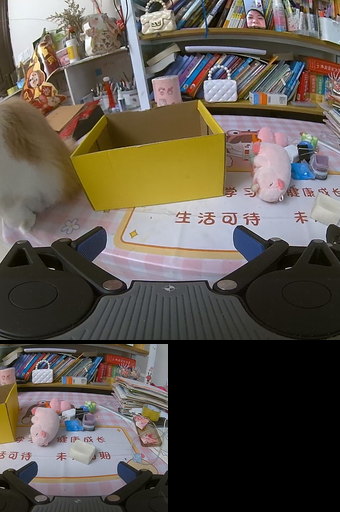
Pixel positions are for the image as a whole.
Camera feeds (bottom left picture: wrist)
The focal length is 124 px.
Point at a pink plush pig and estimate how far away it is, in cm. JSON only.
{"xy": [45, 425], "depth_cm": 29.9}
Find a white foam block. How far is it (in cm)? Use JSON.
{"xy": [82, 452], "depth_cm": 27.7}
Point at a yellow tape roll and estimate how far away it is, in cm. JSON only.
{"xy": [151, 412], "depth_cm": 44.3}
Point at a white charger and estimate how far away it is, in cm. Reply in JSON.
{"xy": [68, 416], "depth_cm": 41.6}
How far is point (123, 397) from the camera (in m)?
0.514
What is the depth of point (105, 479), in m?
0.252
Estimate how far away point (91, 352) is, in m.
0.680
